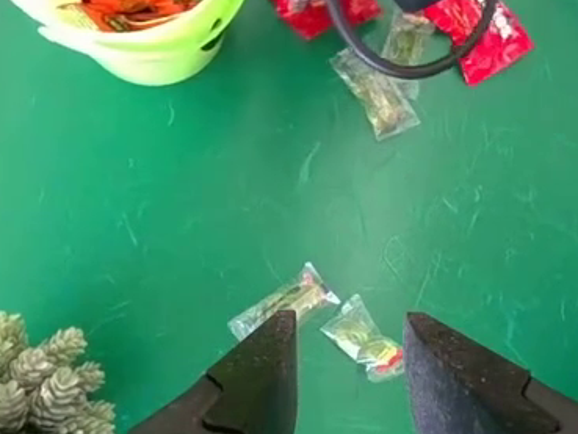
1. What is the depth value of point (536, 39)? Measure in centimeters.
Measured from the camera, point (536, 39) is 41.8 centimeters away.
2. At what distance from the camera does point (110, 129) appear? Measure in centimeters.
Looking through the camera, point (110, 129) is about 38.7 centimeters away.
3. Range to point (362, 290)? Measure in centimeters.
Along the camera's viewing axis, point (362, 290) is 38.5 centimeters out.
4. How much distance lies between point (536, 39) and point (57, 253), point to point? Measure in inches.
Straight-line distance, point (536, 39) to point (57, 253): 16.3 inches.
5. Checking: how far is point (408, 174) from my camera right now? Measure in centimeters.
Point (408, 174) appears at a camera distance of 39.8 centimeters.
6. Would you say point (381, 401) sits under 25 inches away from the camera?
yes
